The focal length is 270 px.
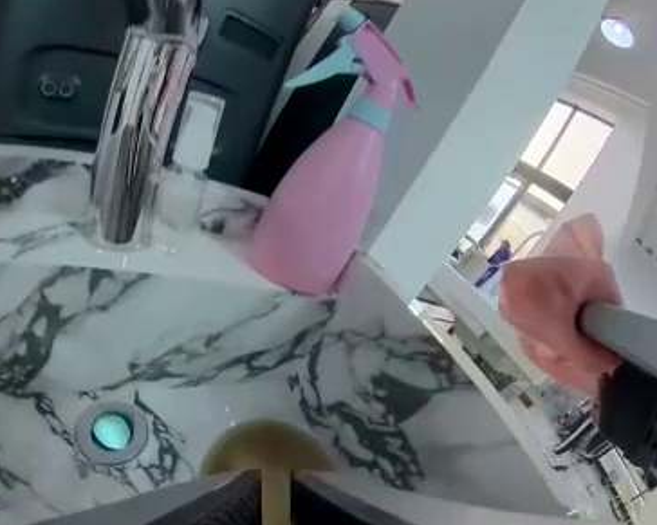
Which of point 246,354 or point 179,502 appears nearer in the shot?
point 179,502

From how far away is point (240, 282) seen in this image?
0.192 meters

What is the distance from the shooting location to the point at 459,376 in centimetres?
16.7

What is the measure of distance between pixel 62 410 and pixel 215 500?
7.58 inches

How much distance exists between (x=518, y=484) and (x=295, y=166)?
26.6 centimetres

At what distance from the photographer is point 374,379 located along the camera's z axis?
0.213 metres

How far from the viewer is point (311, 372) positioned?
26.9cm

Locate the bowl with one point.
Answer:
(269,451)

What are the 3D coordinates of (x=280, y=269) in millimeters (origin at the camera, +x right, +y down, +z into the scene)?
(-37, 5, 214)

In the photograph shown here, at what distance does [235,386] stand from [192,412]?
5.6cm

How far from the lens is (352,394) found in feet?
0.737

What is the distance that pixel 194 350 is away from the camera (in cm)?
19.7

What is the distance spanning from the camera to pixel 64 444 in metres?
0.110

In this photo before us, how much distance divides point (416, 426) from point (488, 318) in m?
0.540

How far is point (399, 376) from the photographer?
0.650ft

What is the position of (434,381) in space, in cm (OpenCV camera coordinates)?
(7.7, 8.0, 17.8)

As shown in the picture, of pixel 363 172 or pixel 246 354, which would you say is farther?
pixel 246 354

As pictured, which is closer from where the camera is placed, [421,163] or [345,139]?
[345,139]
